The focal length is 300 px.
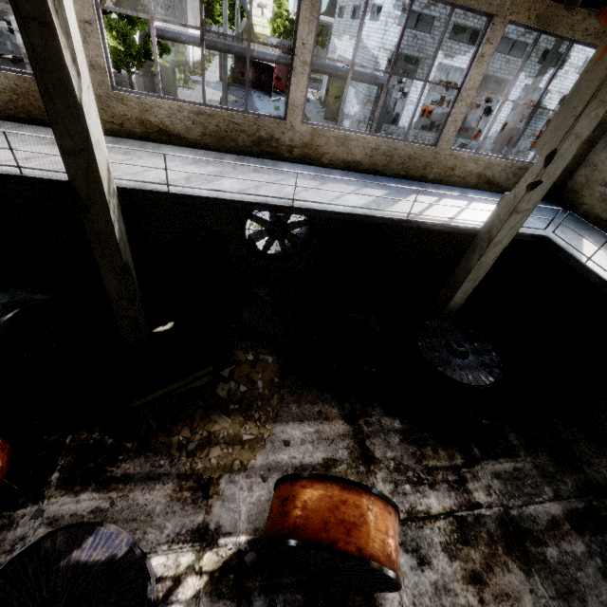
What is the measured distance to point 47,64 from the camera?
3.75 meters

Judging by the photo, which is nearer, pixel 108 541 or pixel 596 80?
pixel 108 541

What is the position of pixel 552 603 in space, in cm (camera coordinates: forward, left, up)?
(546, -448, -540)

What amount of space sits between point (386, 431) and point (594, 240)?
726 cm

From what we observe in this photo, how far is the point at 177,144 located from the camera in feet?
23.8

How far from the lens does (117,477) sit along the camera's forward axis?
5641 mm

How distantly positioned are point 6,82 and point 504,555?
13556 millimetres

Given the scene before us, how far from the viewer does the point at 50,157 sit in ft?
18.6

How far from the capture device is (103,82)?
6301 millimetres

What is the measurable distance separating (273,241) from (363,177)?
3210 mm

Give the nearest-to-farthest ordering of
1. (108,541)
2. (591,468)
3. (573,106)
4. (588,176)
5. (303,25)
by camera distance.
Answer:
(108,541) → (573,106) → (303,25) → (591,468) → (588,176)

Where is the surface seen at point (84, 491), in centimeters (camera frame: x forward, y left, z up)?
(540, 389, -335)

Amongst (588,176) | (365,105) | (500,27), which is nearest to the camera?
(500,27)

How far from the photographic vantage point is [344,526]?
157 inches

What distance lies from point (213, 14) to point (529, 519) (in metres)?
88.3

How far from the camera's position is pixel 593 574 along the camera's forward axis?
5914mm

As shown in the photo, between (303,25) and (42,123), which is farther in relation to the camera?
(42,123)

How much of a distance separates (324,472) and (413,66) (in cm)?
7277

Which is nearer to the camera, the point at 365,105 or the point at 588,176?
the point at 588,176

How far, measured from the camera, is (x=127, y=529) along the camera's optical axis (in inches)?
202

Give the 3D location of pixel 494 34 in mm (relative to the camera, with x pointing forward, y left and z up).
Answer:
(6625, -4172, 5869)

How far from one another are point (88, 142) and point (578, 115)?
774cm

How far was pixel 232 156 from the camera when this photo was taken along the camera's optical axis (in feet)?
24.5
